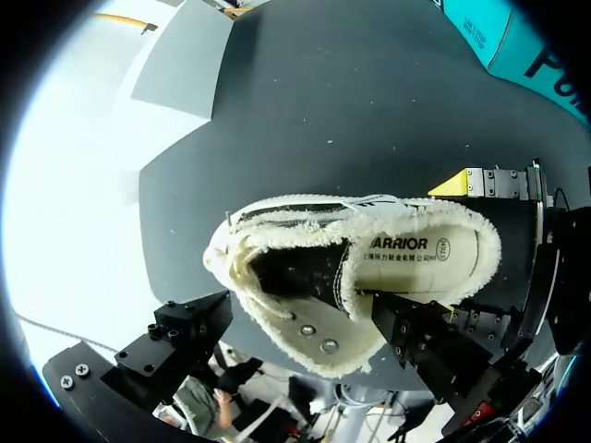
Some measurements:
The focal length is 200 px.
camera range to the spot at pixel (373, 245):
14 cm
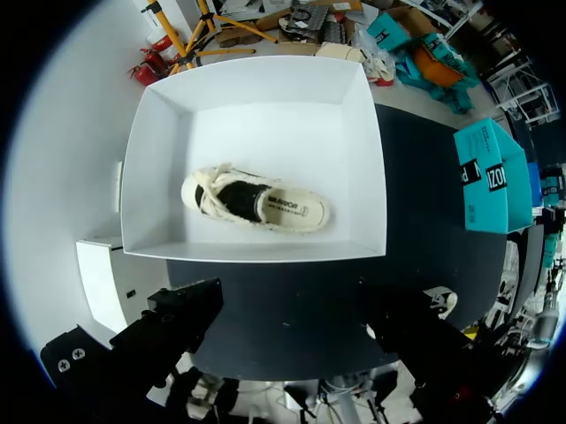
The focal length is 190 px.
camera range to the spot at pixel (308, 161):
34 cm
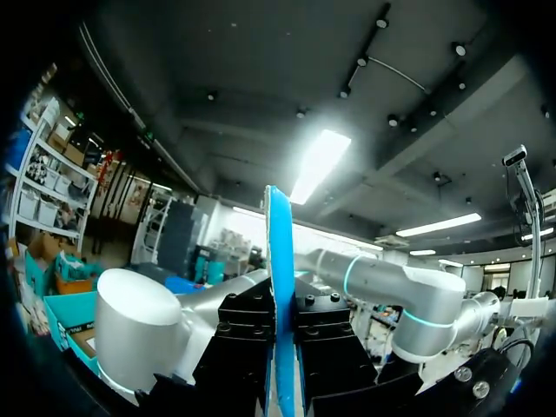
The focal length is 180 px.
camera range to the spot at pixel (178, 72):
162 cm
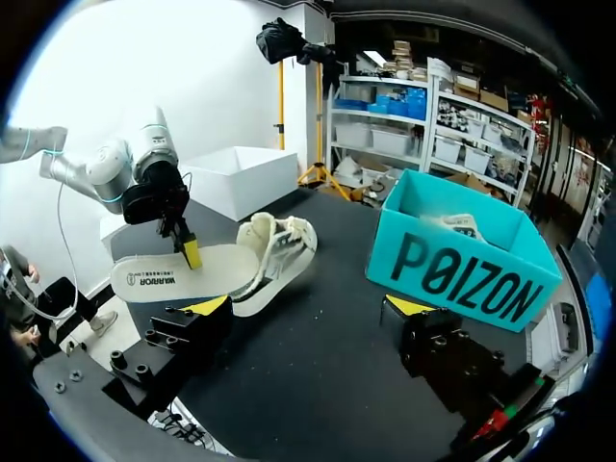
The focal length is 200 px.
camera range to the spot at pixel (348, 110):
202 cm
